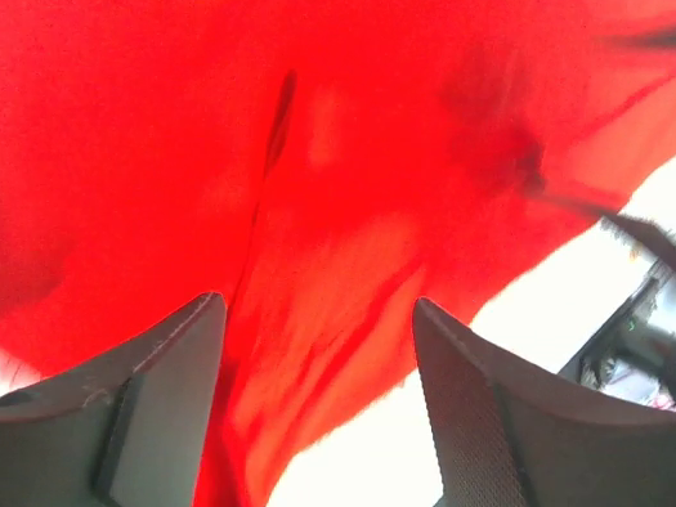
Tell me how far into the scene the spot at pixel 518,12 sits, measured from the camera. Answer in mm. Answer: 277 millimetres
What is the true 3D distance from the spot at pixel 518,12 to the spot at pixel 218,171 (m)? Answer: 0.20 metres
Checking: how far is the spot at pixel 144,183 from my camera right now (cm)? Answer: 17 centimetres
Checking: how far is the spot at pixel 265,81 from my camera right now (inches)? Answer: 7 inches
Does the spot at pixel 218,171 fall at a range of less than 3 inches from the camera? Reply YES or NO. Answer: NO
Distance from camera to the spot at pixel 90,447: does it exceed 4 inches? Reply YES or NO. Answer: NO
